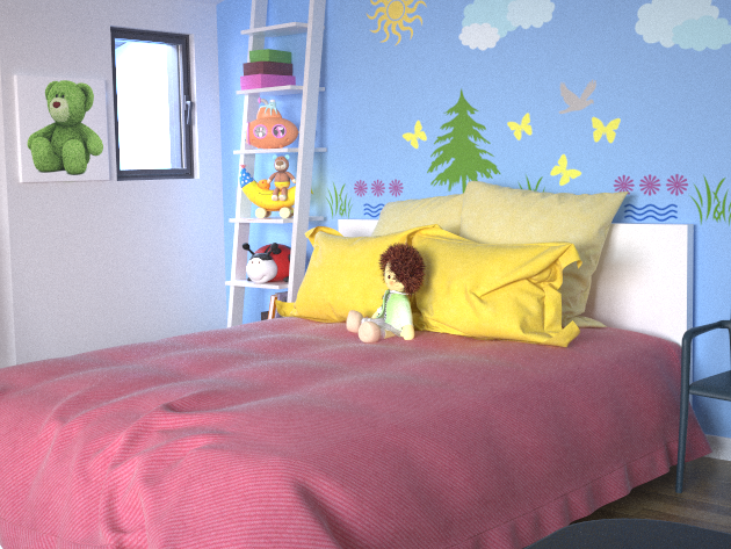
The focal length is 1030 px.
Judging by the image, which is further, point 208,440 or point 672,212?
point 672,212

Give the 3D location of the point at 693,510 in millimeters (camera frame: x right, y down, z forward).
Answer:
(959, 691, 3094)

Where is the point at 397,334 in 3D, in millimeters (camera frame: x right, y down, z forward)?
(103, 197, 3376)

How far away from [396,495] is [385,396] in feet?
1.22

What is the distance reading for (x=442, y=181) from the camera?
4.24 m

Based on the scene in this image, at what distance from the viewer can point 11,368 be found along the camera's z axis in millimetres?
3027

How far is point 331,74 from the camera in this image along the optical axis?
456 centimetres

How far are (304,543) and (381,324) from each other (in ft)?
4.83

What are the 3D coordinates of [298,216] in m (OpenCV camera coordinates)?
(-0.29, -0.25, 4.44)

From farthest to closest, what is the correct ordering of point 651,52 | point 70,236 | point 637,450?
point 70,236 → point 651,52 → point 637,450

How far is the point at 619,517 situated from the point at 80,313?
249cm

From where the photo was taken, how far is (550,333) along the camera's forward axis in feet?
10.8

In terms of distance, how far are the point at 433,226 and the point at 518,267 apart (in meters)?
0.47

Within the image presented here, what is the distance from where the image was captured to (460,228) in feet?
12.7

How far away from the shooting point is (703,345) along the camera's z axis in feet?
11.9

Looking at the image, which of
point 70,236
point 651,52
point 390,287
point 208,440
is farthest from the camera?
point 70,236

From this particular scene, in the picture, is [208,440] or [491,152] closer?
[208,440]

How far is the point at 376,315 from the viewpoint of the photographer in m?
3.56

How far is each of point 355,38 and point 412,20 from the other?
0.31m

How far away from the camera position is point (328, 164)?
462 centimetres

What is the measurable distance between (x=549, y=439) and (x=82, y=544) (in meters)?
1.24

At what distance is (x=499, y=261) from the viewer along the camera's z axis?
3343mm

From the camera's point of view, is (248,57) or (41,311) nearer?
(41,311)
